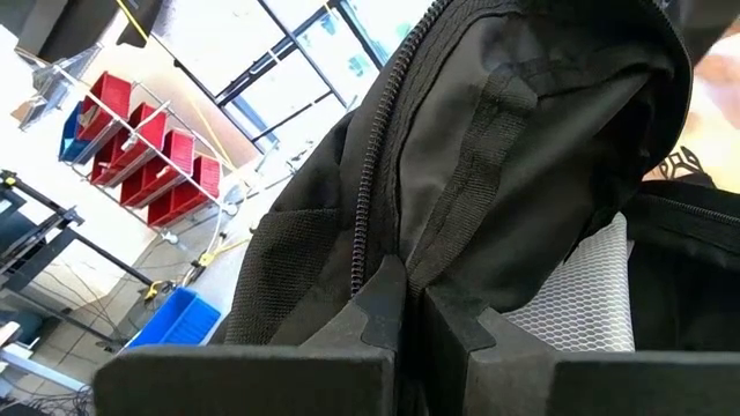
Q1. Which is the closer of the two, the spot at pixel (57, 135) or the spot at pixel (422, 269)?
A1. spot at pixel (422, 269)

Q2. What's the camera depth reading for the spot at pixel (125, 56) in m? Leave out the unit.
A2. 3.09

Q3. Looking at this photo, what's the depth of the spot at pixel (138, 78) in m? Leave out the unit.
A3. 3.18

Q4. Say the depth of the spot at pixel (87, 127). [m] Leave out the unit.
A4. 3.17

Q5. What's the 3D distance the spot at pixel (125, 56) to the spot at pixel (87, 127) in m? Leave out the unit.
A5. 0.70

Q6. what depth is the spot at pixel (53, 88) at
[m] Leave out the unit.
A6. 3.08

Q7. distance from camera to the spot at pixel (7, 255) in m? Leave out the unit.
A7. 2.43

